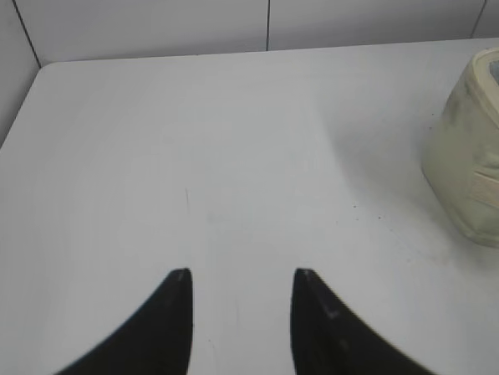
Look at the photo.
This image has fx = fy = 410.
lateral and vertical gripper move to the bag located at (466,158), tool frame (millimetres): 211 right, 36 down
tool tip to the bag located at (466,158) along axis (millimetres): 266
